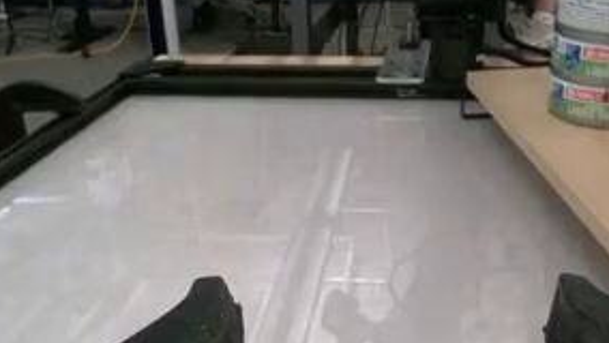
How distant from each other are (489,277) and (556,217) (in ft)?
0.33

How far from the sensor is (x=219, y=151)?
0.67 metres

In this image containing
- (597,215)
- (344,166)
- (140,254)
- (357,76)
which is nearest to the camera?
(597,215)

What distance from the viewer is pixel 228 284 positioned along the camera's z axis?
445mm

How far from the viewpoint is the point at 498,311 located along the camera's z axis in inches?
15.64

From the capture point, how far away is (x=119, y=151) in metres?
0.68

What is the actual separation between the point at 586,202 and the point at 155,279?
277mm

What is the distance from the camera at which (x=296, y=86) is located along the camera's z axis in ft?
2.63

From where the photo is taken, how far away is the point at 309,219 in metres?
0.52

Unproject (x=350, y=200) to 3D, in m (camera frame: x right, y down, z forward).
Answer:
(0.037, 0.023, 0.547)

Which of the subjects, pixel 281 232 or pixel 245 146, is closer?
pixel 281 232

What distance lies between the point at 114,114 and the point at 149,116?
0.04 metres

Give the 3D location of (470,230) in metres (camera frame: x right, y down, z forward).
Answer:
(0.118, 0.042, 0.490)

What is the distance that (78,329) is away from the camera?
0.41 m

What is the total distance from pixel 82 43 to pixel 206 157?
4347 mm

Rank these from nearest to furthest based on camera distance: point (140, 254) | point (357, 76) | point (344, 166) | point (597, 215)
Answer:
point (597, 215)
point (140, 254)
point (344, 166)
point (357, 76)

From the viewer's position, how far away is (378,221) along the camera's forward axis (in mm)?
510

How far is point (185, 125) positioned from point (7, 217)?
230 mm

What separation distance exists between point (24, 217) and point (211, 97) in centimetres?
31.2

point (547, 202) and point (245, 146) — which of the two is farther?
point (245, 146)

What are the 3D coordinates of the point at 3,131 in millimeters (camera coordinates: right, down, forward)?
(-318, -41, 743)

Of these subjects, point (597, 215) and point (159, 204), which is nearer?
point (597, 215)

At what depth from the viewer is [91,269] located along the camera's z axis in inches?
18.62
